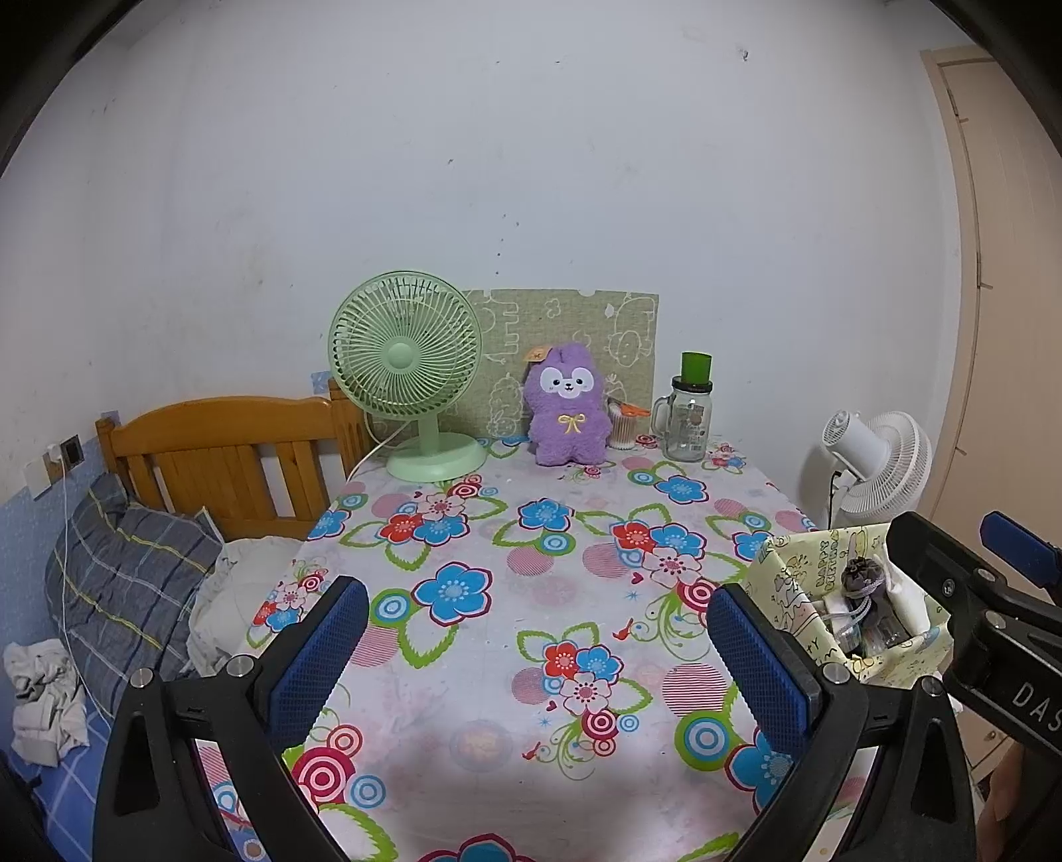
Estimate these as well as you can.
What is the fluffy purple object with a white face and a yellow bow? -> It is a plush toy.
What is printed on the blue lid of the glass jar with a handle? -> The glass jar does not have a blue lid; its top is black and green.
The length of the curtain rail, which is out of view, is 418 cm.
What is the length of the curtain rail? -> The curtain rail is 418 cm long.
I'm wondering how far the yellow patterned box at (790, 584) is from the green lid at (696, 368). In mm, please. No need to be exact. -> 456 mm
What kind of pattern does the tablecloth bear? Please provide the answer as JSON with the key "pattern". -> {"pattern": "floral"}
